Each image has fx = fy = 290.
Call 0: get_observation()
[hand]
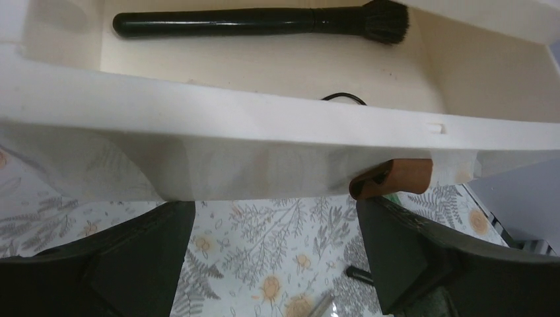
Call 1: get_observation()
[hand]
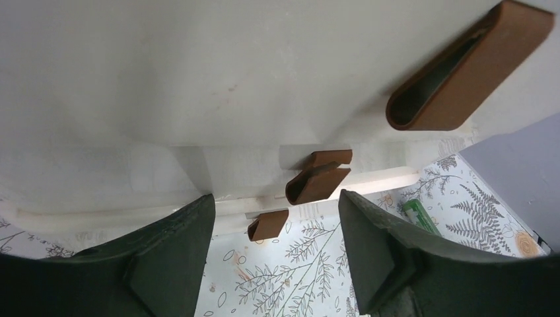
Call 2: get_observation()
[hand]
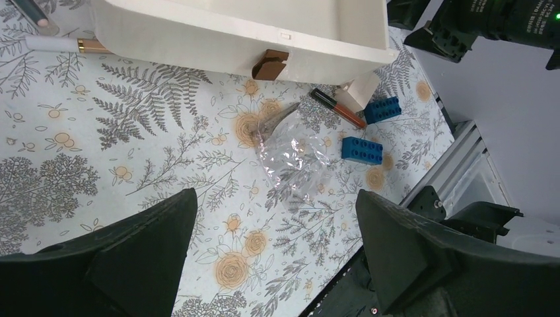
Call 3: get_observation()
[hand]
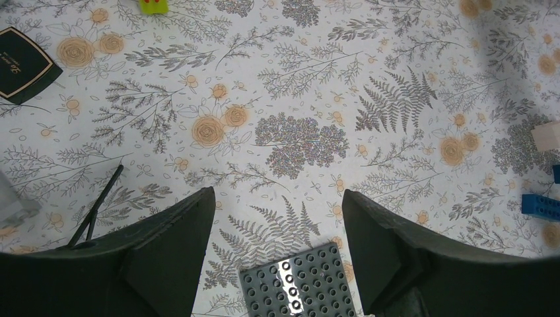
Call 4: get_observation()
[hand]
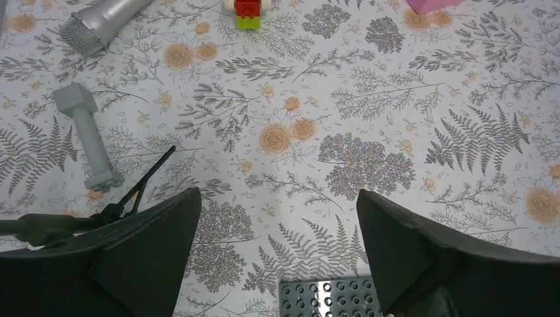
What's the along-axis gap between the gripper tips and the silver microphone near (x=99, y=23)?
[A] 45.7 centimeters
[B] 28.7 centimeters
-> B
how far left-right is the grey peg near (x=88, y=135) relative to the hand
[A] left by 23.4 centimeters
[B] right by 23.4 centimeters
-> A
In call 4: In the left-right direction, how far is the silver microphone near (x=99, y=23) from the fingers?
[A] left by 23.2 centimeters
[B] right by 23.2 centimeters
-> A
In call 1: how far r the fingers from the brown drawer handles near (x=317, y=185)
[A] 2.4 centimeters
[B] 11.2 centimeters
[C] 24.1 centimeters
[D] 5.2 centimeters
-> A
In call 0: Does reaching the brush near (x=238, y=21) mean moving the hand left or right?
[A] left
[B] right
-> A
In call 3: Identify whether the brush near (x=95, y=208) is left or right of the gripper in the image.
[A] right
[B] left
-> B
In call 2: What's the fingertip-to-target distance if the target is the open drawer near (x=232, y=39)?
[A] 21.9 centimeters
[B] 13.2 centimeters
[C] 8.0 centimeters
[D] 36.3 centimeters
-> B
